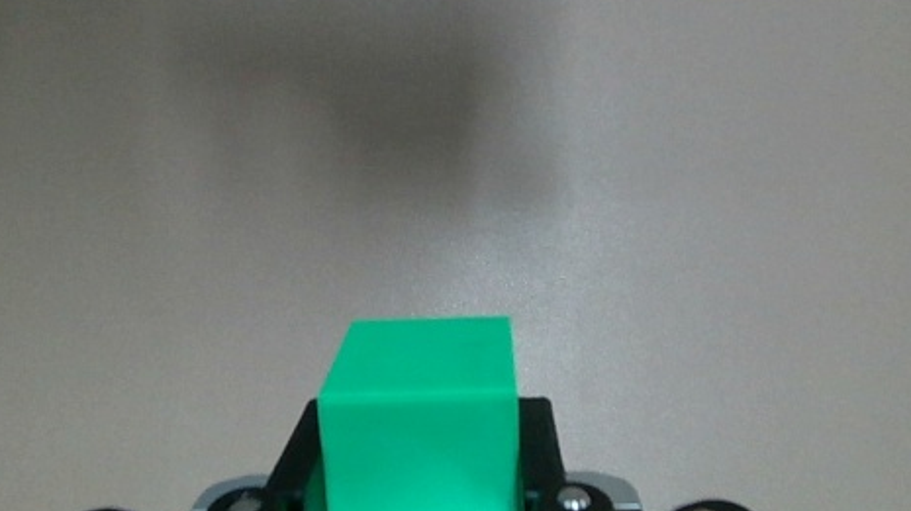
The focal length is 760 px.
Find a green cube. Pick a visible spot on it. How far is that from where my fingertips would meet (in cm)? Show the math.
Where the fingertips would meet: pixel (429, 437), depth ~ 16.4 cm
Green cube: pixel (420, 394), depth ~ 13.3 cm
Ahead = object depth - fingertip depth = 13.3 - 16.4 = -3.1 cm
Right of the fingertips ~ 0.0 cm
Down from the fingertips ~ -1.9 cm
Distance = sqrt(ahead**2 + right**2 + down**2) = sqrt((-3.1)**2 + 0.0**2 + (-1.9)**2) = 3.6 cm
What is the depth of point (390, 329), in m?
0.166
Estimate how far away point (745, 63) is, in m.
0.293
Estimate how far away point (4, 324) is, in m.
0.285
